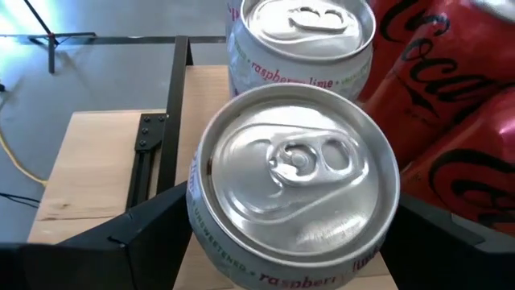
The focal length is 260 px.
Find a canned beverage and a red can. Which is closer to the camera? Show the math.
Canned beverage: pixel (292, 196), depth ~ 7.2 cm
Red can: pixel (453, 69), depth ~ 12.4 cm
Depths: 7.2 < 12.4
Closer: canned beverage
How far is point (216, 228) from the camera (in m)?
0.069
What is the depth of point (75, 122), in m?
0.389
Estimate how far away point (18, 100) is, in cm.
144.3
